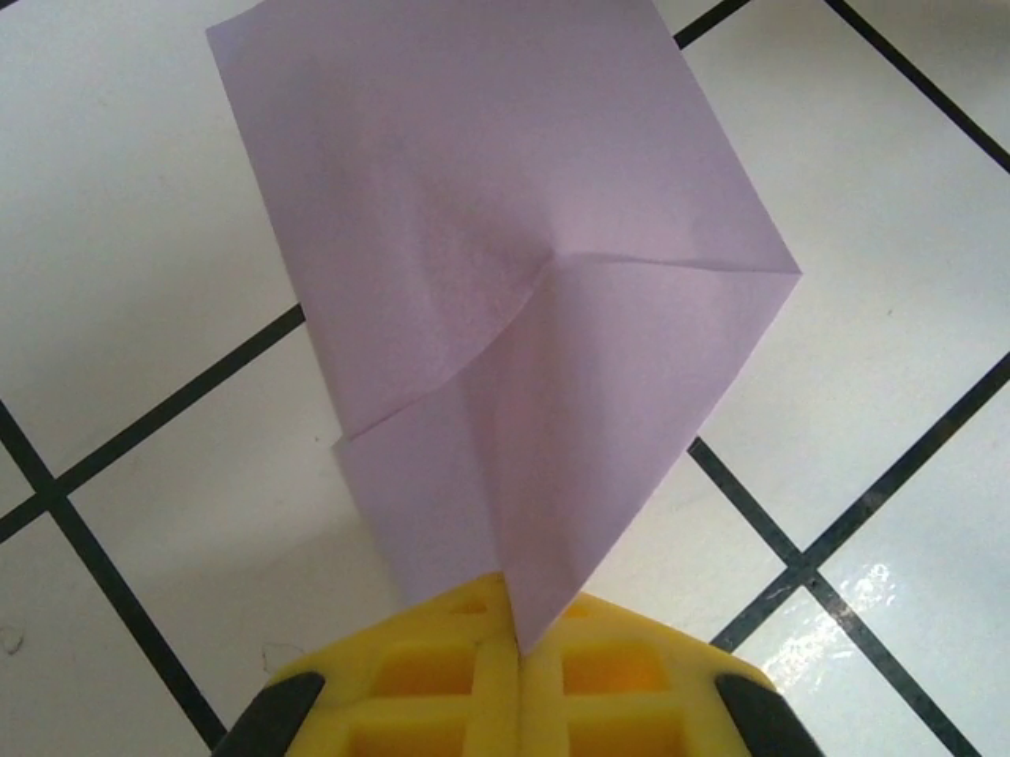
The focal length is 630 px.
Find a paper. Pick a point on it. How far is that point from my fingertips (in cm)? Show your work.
Where the fingertips would meet: at (511, 609), depth ≈ 9.4 cm
Paper: at (538, 259), depth ≈ 12.9 cm
Ahead = object depth − fingertip depth = 12.9 − 9.4 = 3.5 cm
Right of the fingertips ≈ 0.6 cm
Down from the fingertips ≈ -5.9 cm
Total distance = √(ahead² + right² + down²) = √(3.5² + 0.6² + (-5.9)²) = 6.9 cm
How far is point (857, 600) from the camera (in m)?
0.117
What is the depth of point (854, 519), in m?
0.121
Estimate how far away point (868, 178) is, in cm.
13.8
